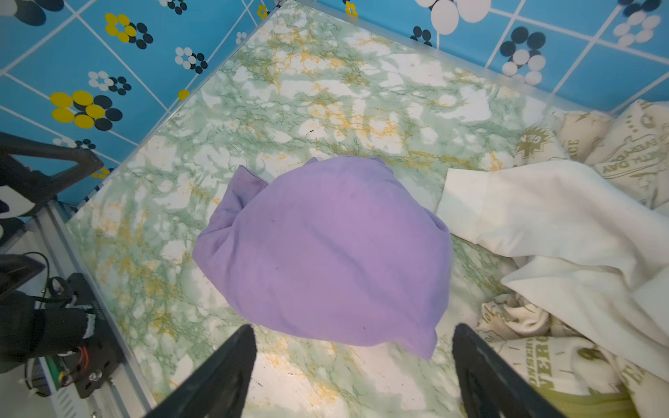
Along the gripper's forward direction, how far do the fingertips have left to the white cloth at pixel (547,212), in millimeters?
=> ~176 millimeters.
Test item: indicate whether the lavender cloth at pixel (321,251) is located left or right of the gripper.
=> Left.
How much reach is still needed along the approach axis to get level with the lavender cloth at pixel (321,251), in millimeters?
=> ~170 millimeters.
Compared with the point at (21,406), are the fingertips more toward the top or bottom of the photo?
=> Top.
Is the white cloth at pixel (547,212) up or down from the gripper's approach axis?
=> Down.
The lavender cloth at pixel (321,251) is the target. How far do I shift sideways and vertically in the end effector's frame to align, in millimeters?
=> Left 33 millimeters, then down 93 millimeters.
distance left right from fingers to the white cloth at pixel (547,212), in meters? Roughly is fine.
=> Right 0.23 meters.
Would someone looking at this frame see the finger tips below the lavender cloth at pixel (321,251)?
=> Yes.
